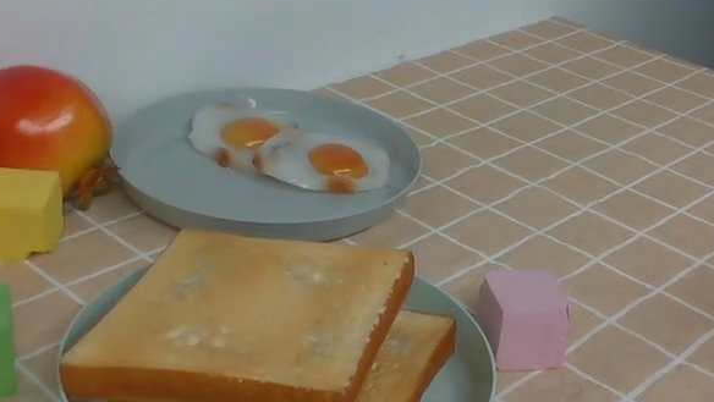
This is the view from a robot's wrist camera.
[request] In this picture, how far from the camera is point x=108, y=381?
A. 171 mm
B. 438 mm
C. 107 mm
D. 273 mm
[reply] B
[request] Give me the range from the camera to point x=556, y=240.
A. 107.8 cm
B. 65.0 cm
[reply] B
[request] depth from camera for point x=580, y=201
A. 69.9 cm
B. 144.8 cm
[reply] A
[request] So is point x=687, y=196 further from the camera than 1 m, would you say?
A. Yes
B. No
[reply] B
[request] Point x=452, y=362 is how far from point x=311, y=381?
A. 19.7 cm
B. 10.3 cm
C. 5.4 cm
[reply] B
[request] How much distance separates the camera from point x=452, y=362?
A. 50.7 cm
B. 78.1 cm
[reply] A
